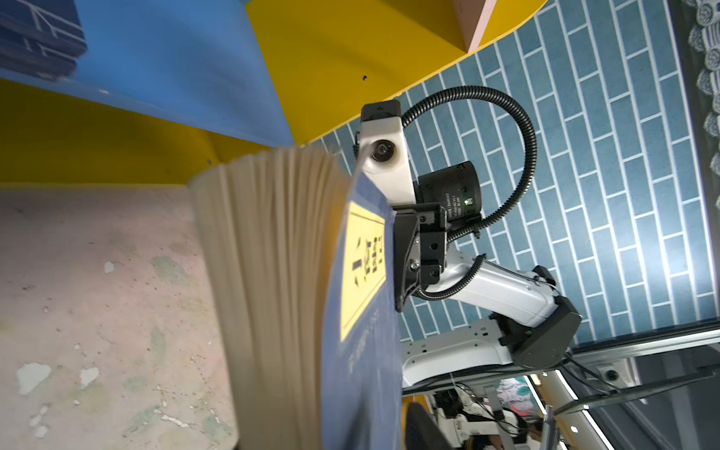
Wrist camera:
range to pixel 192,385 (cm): 29.1
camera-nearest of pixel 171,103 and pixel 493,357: pixel 171,103
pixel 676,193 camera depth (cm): 67.0
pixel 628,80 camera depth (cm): 65.6
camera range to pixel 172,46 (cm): 24.3
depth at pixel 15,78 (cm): 13.2
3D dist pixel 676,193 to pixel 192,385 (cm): 97.2
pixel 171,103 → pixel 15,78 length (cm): 9.0
